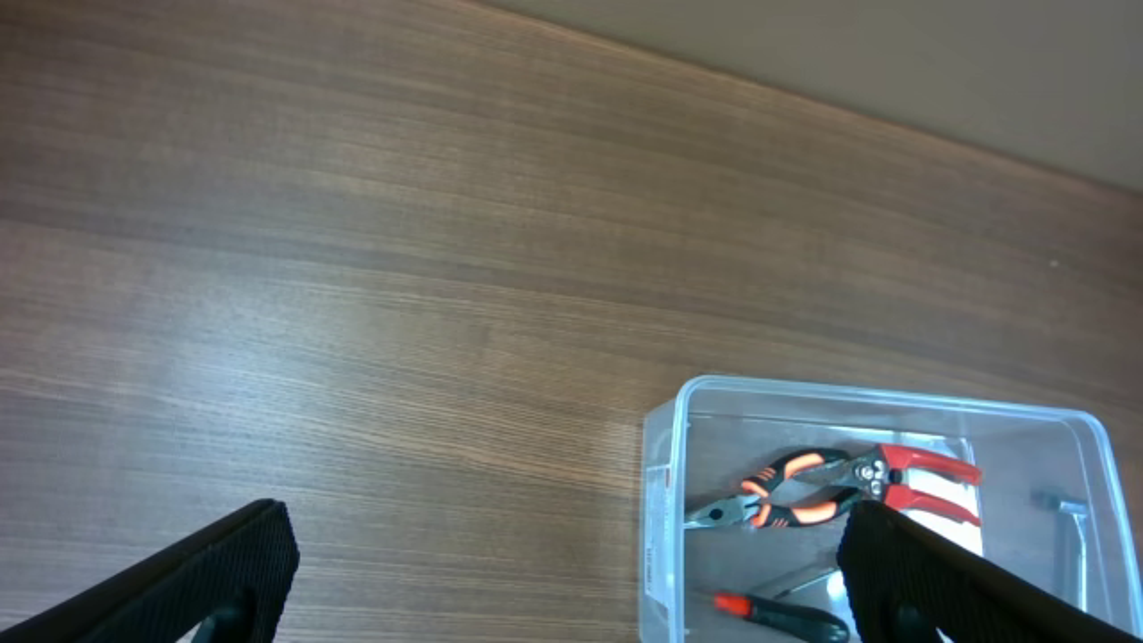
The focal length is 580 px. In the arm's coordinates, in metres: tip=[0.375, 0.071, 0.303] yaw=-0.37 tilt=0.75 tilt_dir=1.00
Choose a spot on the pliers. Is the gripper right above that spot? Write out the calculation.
Pliers: at (867, 474)
Spot straight below the gripper: (485, 494)
Offset right in the picture ≈ 0.284 m
Offset up in the picture ≈ 0.016 m
Picture right, in the arm's axes = (cos(yaw), sin(yaw)) = (cos(-0.37), sin(-0.37)) = (0.932, -0.362)
Picture up, in the arm's axes = (-sin(yaw), cos(yaw)) = (0.362, 0.932)
Move = offset right × picture right + offset up × picture up = 0.284 × (0.932, -0.362) + 0.016 × (0.362, 0.932) = (0.270, -0.088) m
Goal = tip + move = (0.375, 0.071) + (0.270, -0.088) = (0.645, -0.017) m
Length of the move = √(0.270² + (-0.088)²) = 0.284 m
Lined up (within 0.02 m)? 0.284 ≥ 0.02, so no
